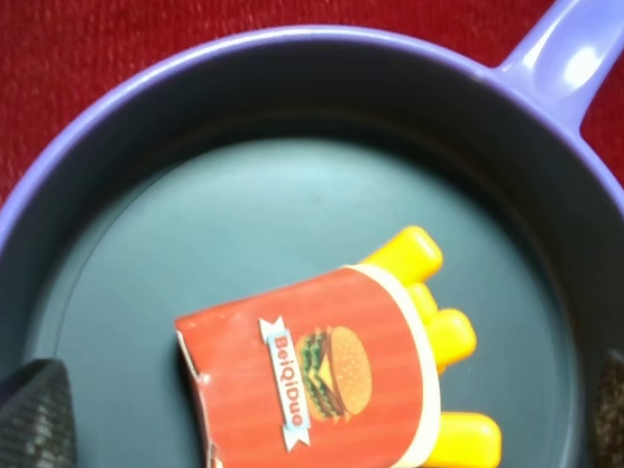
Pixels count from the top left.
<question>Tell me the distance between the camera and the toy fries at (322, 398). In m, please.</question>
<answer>0.133</answer>
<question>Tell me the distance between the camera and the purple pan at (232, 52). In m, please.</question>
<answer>0.145</answer>
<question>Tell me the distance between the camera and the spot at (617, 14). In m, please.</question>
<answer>0.160</answer>
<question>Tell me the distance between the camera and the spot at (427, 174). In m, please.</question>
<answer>0.183</answer>
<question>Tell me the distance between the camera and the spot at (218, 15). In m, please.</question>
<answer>0.181</answer>
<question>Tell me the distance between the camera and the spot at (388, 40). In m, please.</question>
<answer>0.148</answer>
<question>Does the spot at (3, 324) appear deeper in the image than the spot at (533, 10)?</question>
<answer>No.</answer>
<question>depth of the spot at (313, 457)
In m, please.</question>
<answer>0.132</answer>
